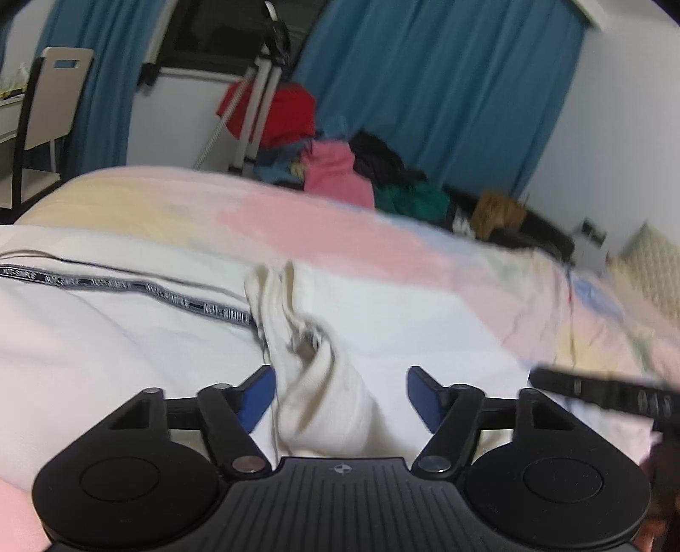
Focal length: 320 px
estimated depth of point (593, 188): 1.318 m
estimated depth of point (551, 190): 1.572 m
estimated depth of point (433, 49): 1.277 m
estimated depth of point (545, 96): 1.411 m
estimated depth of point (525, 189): 1.743 m
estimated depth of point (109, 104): 1.100 m
